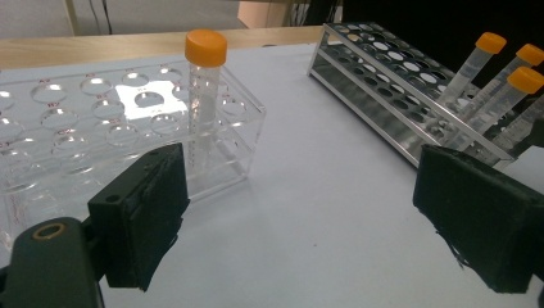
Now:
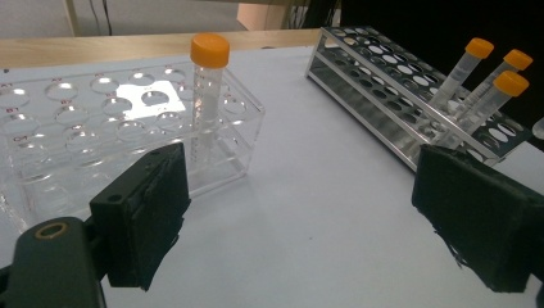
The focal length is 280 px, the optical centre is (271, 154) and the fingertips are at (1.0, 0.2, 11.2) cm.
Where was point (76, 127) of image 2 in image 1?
[67, 131]
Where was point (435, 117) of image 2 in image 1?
[444, 116]
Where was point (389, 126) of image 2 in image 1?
[395, 125]
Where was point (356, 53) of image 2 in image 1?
[359, 49]
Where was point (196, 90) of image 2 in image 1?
[193, 90]
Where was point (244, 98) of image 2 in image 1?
[244, 98]
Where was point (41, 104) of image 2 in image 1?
[27, 107]
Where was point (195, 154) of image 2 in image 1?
[193, 158]
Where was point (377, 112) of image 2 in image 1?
[383, 111]
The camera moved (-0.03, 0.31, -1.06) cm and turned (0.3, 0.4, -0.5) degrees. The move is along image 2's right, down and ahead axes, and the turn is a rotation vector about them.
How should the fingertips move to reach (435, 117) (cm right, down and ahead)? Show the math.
In image 1: (444, 116)
Lens distortion: small
With the camera's turn undone = (444, 116) rotated by (-0.3, -0.4, 0.5) degrees = (442, 119)
Shift in x = 442 − 435 = 7 px, too small to triangulate
Estimated depth ≈ 27.3 cm
Right of the camera = (x − centre x) × depth / focal length = (435 − 271) × 27.3 / 280 = 16.0 cm
Down from the camera = (y − centre y) × depth / focal length = (117 − 154) × 27.3 / 280 = -3.6 cm
Offset = (right, down, depth) − fingertips = (16.0, -3.6, 27.3) − (1.0, 0.2, 11.2) = (15.0, -3.8, 16.1) cm
Is that point where the fingertips would close? no
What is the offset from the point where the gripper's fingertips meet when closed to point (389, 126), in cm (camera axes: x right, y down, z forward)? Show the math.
In image 1: (395, 125)
Lens distortion: small
With the camera's turn undone = (395, 125) rotated by (-0.3, -0.4, 0.5) degrees = (393, 128)
Shift in x = 393 − 389 = 4 px, too small to triangulate
Estimated depth ≈ 32.4 cm
Right of the camera = (x − centre x) × depth / focal length = (389 − 271) × 32.4 / 280 = 13.7 cm
Down from the camera = (y − centre y) × depth / focal length = (126 − 154) × 32.4 / 280 = -3.2 cm
Offset = (right, down, depth) − fingertips = (13.7, -3.2, 32.4) − (1.0, 0.2, 11.2) = (12.7, -3.4, 21.2) cm
Is that point where the fingertips would close? no
